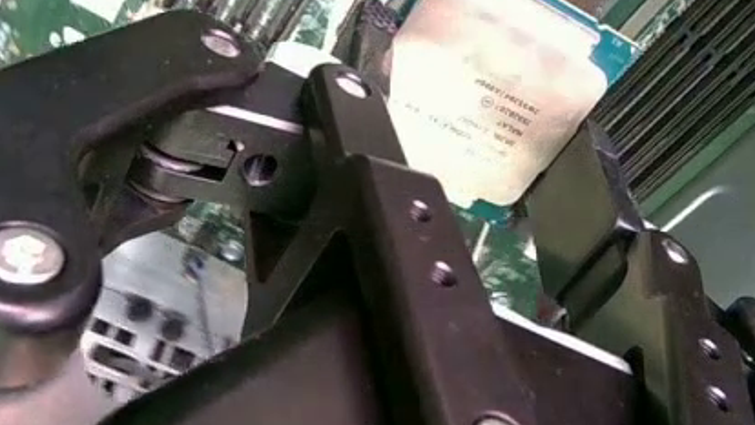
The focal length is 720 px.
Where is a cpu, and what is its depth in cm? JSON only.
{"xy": [504, 92], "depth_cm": 14.4}
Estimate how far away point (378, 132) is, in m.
0.104
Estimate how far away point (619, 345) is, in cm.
10.8
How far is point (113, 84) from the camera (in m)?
0.086
